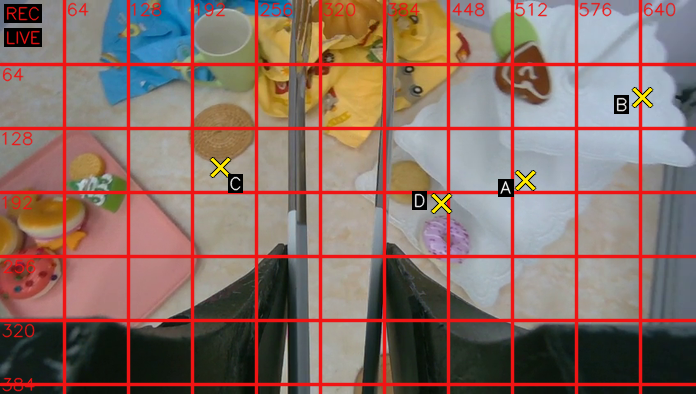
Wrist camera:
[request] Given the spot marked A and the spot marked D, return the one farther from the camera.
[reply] The spot marked D is deeper.
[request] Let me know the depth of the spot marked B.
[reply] Close to 27.7 centimeters.
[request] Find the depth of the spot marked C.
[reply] Maybe 53.3 centimeters.
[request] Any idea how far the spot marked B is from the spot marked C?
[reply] Around 49.7 centimeters, point to point.
